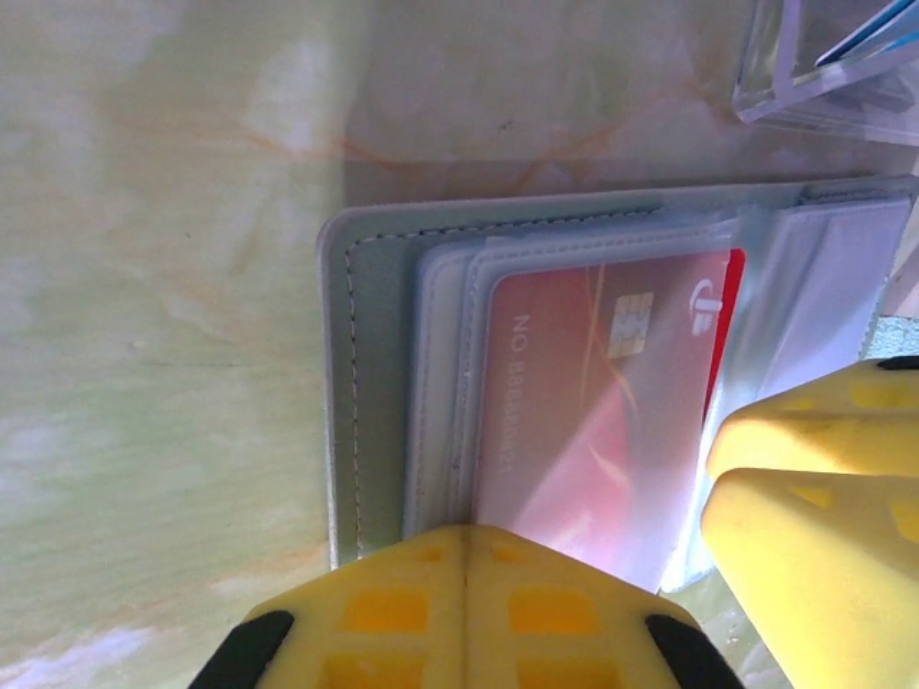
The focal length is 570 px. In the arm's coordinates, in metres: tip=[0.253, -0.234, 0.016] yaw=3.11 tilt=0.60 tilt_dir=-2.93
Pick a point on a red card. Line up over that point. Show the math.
Red card: pixel (600, 350)
Going straight down, the gripper lands at: (465, 520)
Offset right in the image: about 0.021 m
Offset up in the image: about 0.029 m
Image right, in the arm's axes = (cos(yaw), sin(yaw)) = (cos(3.11), sin(3.11)) = (-1.000, 0.032)
Image up, in the arm's axes = (-sin(yaw), cos(yaw)) = (-0.032, -1.000)
Move = offset right * image right + offset up * image up = 0.021 * (-1.000, 0.032) + 0.029 * (-0.032, -1.000) = (-0.022, -0.028) m
Target = tip + move = (0.253, -0.234) + (-0.022, -0.028) = (0.231, -0.262) m
Length of the move = sqrt((-0.022)^2 + (-0.028)^2) = 0.036 m
Lined up before the move (within 0.02 m)? 0.036 >= 0.02, so no
